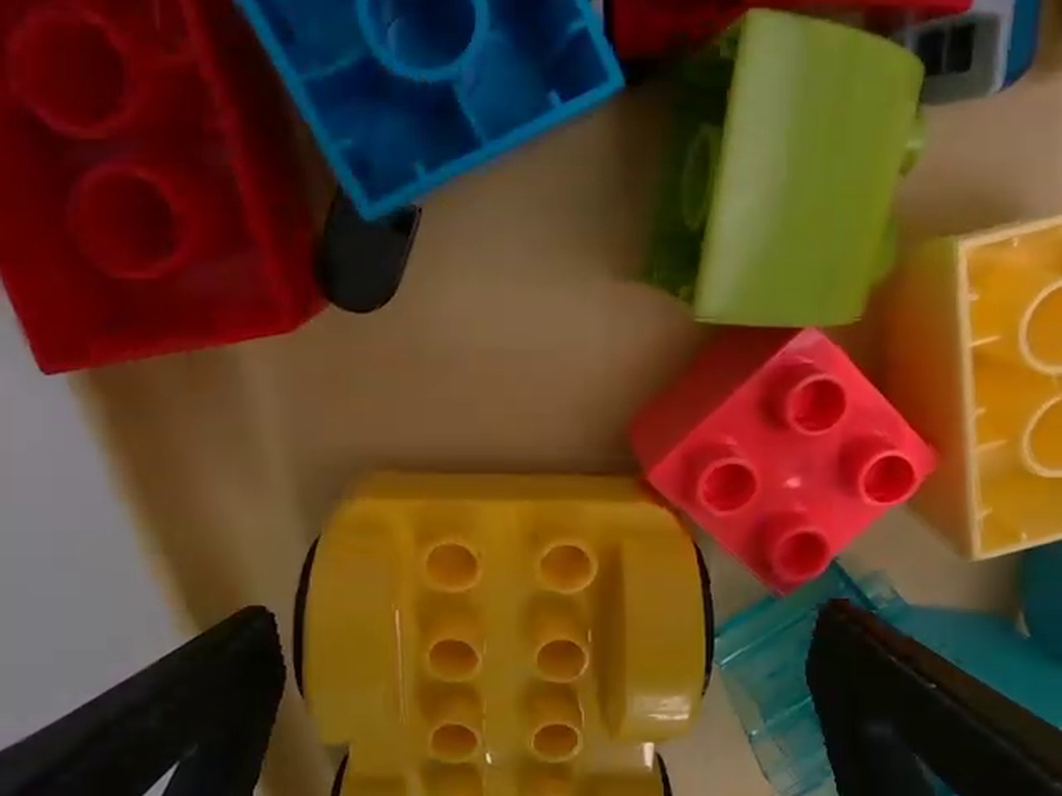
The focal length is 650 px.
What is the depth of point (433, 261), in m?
0.102
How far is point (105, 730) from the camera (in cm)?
6.0
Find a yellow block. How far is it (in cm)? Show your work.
Location: (1008, 400)
Edge pixels: (972, 234), (972, 558)
Size in the image = 558 - 234 = 324 px
Real size ≈ 4.8 cm
Depth = focal length · real size / size in the image = 650 · 4.8 / 324 = 9.6 cm
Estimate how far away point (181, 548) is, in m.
0.115
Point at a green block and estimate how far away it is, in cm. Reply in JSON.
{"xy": [805, 184], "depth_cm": 7.7}
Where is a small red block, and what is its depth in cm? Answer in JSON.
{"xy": [780, 456], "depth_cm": 9.4}
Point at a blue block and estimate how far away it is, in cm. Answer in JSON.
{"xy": [450, 100], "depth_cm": 7.3}
